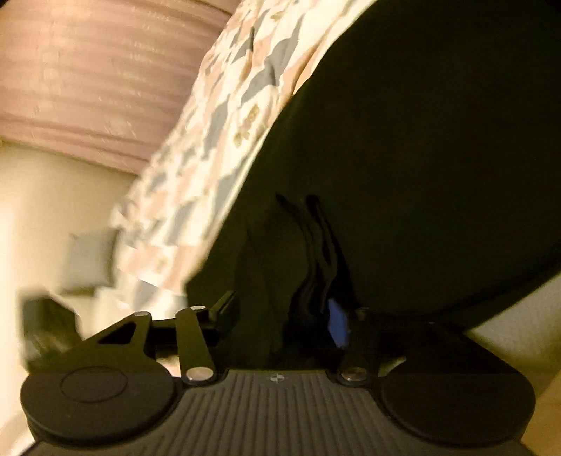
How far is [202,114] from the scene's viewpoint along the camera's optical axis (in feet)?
2.584

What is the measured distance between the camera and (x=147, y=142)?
183.8 cm

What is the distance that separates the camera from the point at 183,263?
0.597m

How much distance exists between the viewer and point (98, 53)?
44.25 inches

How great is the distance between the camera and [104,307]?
1135 mm

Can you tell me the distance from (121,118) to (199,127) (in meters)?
1.394

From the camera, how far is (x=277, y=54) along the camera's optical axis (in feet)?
1.304

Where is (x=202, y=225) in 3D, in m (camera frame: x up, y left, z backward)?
(0.022, 0.162, -0.545)

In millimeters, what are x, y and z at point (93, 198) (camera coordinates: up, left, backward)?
(297, 1489, -1702)

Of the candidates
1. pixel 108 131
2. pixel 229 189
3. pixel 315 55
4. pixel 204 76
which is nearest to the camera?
pixel 315 55

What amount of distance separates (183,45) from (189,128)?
1.054 metres

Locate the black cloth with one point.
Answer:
[421, 158]

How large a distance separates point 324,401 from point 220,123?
0.607 meters

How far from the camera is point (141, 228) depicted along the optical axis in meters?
1.041

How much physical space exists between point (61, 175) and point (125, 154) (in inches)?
24.84

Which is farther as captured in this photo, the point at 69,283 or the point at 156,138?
the point at 156,138

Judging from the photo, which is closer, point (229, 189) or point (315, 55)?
point (315, 55)

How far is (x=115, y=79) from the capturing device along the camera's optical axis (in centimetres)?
133.8
